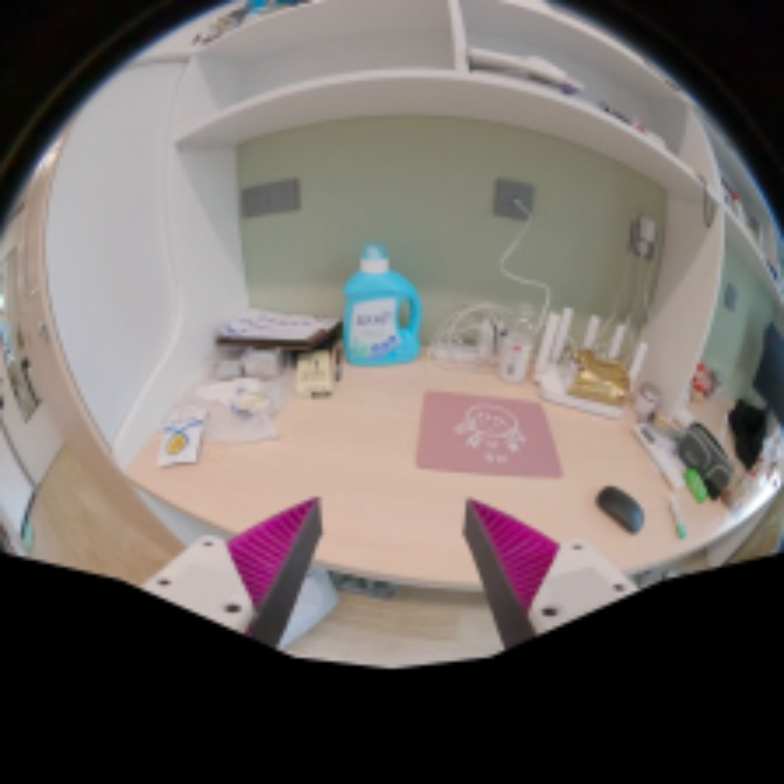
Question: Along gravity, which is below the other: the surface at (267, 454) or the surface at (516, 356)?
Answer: The surface at (267, 454)

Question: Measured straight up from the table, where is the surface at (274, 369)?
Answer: 3.8 centimetres

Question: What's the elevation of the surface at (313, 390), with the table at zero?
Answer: 1.8 centimetres

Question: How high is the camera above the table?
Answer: 38.6 centimetres

